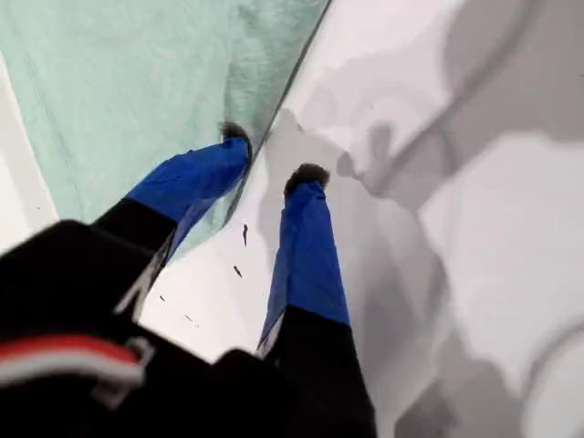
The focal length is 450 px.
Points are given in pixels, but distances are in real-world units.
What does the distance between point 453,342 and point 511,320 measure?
24 millimetres

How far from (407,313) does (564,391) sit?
2.30 inches

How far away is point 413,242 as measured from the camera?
0.179 m

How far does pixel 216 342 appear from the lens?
24.3cm

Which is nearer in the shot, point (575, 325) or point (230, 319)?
point (575, 325)

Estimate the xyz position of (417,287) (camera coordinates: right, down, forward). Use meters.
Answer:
(0.052, 0.028, 0.182)

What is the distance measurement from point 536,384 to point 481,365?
1.9cm

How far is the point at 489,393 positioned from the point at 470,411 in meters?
0.011

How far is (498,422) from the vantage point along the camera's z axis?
169 millimetres

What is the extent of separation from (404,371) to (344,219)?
69 mm

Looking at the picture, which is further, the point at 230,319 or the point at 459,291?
the point at 230,319

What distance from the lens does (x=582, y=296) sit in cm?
14.7

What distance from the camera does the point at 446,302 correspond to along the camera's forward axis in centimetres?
17.6

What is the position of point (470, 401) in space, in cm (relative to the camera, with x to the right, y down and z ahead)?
(7.0, 7.1, 17.6)

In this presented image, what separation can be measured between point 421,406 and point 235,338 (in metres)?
0.098

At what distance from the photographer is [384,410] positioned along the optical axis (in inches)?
7.70

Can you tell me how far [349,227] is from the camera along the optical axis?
0.193 meters

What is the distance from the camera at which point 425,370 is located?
0.184 m

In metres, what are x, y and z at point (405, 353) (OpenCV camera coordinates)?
(0.049, 0.056, 0.188)

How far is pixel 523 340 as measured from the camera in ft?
0.530
